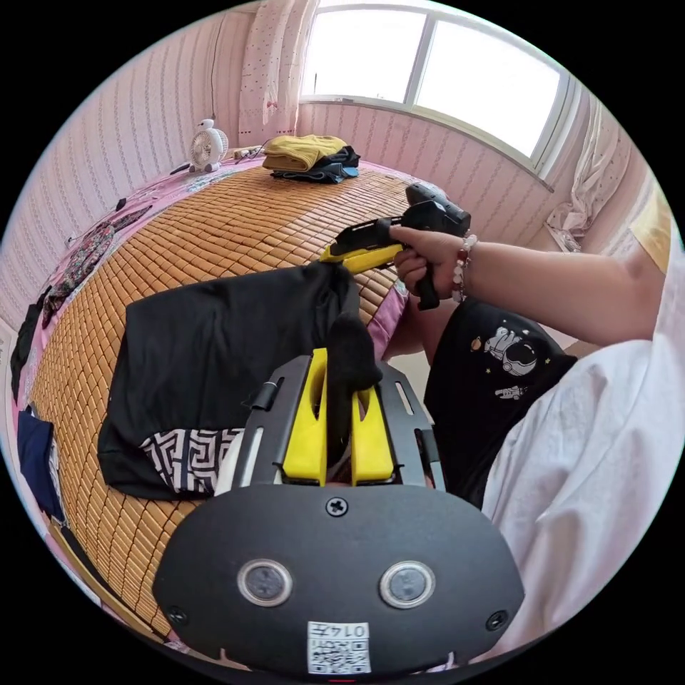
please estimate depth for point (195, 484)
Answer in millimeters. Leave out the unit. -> 151
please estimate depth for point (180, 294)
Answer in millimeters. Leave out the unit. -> 256
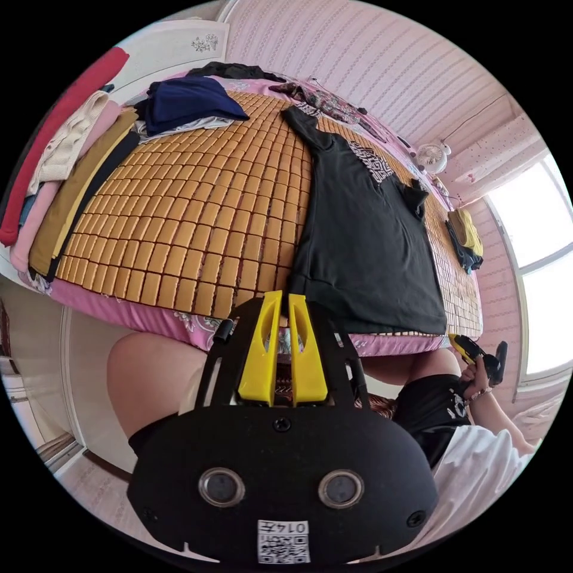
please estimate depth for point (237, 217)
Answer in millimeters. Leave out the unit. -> 211
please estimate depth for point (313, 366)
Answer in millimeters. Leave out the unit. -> 71
